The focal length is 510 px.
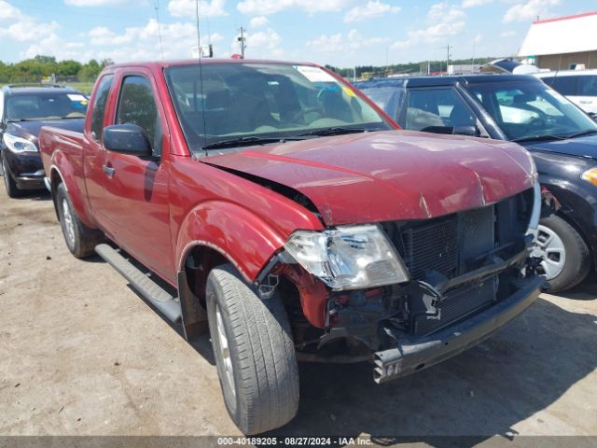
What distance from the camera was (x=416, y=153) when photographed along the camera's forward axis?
2662mm

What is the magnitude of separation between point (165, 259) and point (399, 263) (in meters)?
1.73

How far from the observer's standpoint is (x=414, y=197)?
7.32 feet

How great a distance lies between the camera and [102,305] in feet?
14.6

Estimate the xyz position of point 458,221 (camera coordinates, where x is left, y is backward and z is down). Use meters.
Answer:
(-0.80, -2.54, -0.01)

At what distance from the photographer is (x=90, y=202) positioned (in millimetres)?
4551

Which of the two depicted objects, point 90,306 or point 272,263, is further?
point 90,306

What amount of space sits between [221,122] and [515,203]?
1.86 meters

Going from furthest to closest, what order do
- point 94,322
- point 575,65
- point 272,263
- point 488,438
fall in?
point 575,65
point 94,322
point 488,438
point 272,263

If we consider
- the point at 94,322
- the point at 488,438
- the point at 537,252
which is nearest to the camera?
the point at 488,438

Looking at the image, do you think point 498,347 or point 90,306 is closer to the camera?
point 498,347

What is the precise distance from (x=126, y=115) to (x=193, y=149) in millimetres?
1175

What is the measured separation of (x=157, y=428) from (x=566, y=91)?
10160mm

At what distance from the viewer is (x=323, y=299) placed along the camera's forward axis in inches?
84.2

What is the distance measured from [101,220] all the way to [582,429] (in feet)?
12.7

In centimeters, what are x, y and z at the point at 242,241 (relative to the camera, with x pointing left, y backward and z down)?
(26, -230, 8)

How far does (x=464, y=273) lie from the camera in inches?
101

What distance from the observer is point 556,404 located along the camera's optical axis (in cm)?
288

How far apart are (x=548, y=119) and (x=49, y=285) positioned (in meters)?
5.17

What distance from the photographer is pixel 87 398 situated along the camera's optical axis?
3111 mm

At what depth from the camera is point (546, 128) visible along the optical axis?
4852mm

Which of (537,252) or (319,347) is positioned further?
(537,252)

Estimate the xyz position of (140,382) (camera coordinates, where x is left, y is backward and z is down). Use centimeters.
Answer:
(102, -327, 102)
